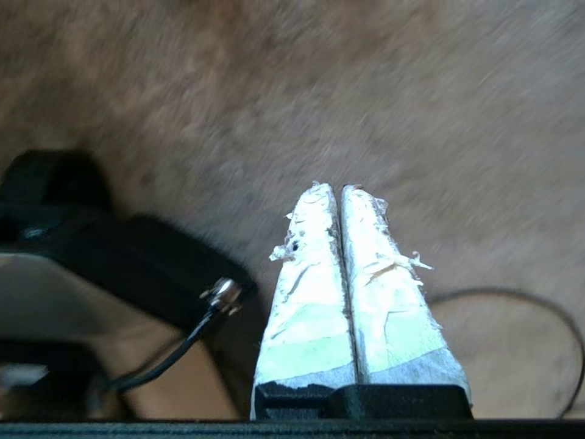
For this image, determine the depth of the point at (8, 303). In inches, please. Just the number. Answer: 12.6
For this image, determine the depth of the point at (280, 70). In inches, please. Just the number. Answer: 18.1
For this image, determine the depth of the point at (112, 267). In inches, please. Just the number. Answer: 12.9
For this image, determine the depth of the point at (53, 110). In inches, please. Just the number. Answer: 20.1
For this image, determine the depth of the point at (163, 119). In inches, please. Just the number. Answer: 19.8
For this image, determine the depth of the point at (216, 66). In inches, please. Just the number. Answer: 18.4
